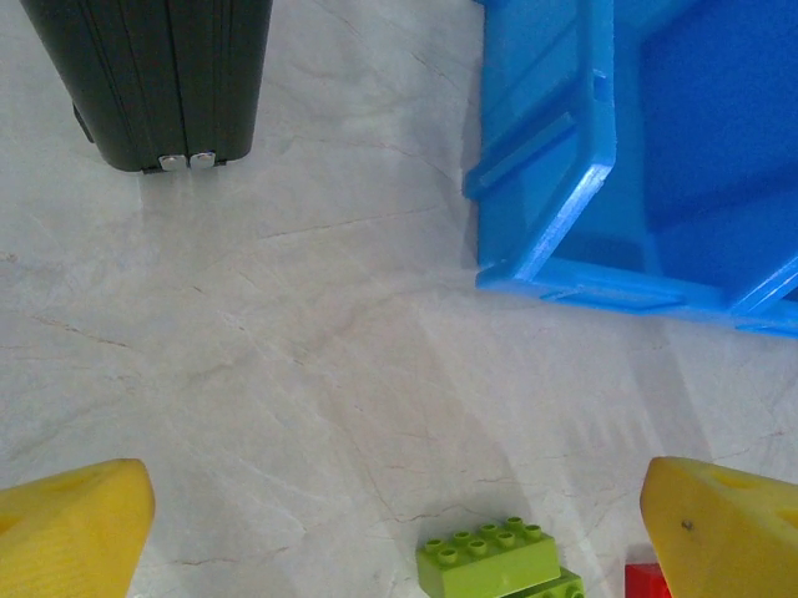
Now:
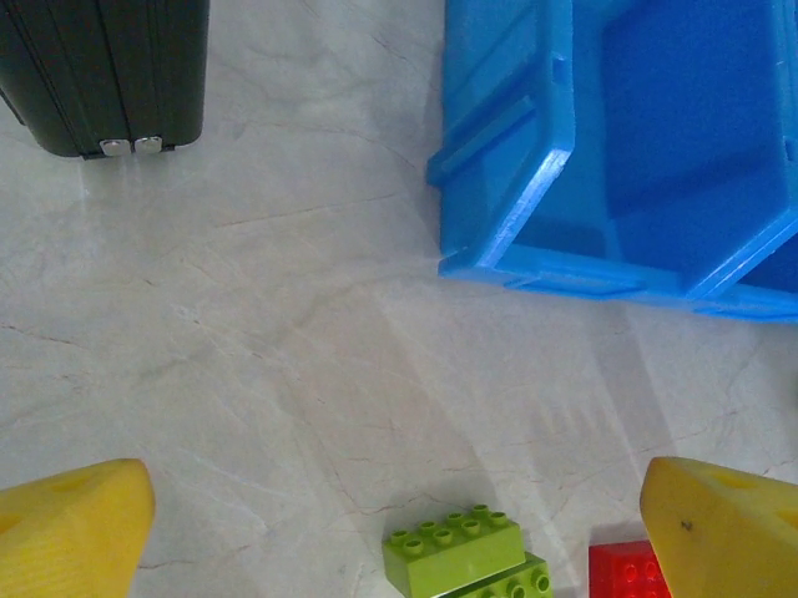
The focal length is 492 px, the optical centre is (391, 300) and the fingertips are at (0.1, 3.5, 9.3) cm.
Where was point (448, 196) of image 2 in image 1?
[485, 209]
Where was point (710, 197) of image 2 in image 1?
[753, 211]
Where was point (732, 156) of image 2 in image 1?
[777, 170]
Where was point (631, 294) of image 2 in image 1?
[671, 309]
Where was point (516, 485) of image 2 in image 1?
[551, 499]
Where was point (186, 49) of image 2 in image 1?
[244, 71]
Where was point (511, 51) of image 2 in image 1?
[551, 69]
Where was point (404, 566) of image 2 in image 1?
[438, 574]
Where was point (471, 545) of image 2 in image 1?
[505, 557]
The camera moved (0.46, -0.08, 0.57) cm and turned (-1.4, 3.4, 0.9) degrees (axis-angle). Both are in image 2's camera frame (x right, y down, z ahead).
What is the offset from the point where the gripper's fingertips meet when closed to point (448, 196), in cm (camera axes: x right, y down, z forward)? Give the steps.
Same point in image 1: (485, 209)
Lens distortion: small
Corrected for the turn = (485, 209) rotated by (1.4, -3.4, -0.9) degrees = (454, 196)
Parallax in x = 454 - 448 = 6 px, too small to triangulate
Depth: about 27.6 cm
Right of the camera = (x - centre x) * depth / focal length = (448 - 391) * 27.6 / 492 = 3.2 cm
Down from the camera = (y - centre y) * depth / focal length = (196 - 300) * 27.6 / 492 = -5.8 cm
From the fingertips = (right, down, depth) - fingertips = (3.2, -5.8, 27.6) - (0.1, 3.5, 9.3) = (3.1, -9.3, 18.3) cm
Between the fingers? no
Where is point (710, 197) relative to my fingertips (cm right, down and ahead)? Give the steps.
Same point in image 1: (753, 211)
Lens distortion: small
Corrected for the turn = (753, 211) rotated by (1.4, -3.4, -0.9) degrees = (710, 197)
Parallax in x = 710 - 710 = 0 px, too small to triangulate
Depth: about 26.7 cm
Right of the camera: about 17.5 cm
Down from the camera: about -5.7 cm
From the fingertips = (right, down, depth) - fingertips = (17.5, -5.7, 26.7) - (0.1, 3.5, 9.3) = (17.4, -9.2, 17.4) cm
Between the fingers? no
